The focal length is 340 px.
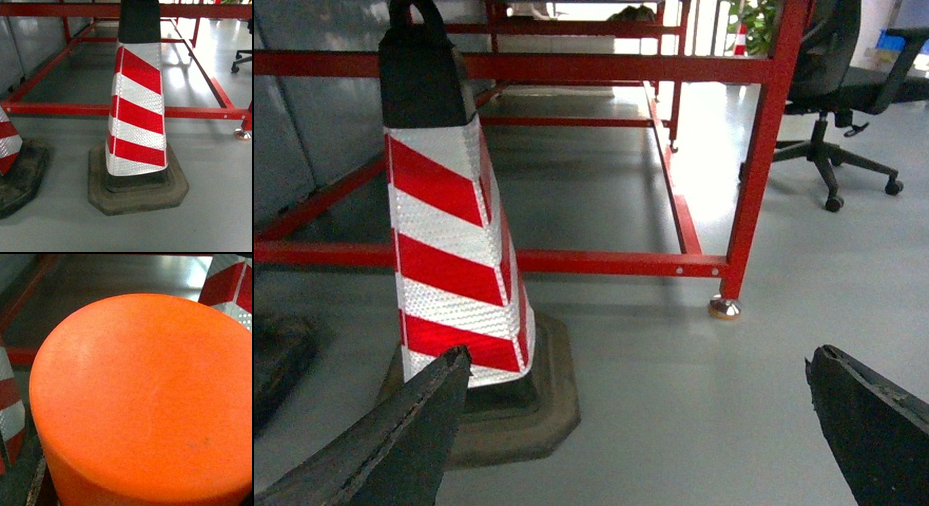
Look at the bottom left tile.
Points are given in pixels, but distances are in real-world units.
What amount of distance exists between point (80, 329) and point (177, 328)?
0.063ft

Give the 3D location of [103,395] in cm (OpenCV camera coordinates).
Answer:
(-0.4, 0.3, 6.1)

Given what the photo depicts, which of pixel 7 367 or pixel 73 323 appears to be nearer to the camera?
pixel 73 323

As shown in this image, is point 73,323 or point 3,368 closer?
point 73,323

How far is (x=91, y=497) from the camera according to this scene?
6.3 cm

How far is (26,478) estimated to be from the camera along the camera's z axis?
2.94 inches

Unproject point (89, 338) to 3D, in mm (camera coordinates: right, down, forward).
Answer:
(-7, -8, 65)

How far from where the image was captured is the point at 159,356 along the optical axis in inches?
2.49

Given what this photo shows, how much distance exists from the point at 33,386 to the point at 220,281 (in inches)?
23.07

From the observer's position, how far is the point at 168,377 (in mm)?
62

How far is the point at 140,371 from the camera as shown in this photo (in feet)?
0.204

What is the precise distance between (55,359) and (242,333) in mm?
37

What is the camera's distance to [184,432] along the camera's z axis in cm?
5.9

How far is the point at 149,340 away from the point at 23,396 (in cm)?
100.4

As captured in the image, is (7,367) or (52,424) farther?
(7,367)

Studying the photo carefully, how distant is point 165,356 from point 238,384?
0.015 m

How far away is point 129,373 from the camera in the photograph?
0.204ft

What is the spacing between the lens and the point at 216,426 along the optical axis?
61 millimetres

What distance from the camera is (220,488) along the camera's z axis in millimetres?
59

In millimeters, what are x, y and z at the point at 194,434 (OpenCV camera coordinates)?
(12, 9, 60)

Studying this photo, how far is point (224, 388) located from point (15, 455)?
0.698 m
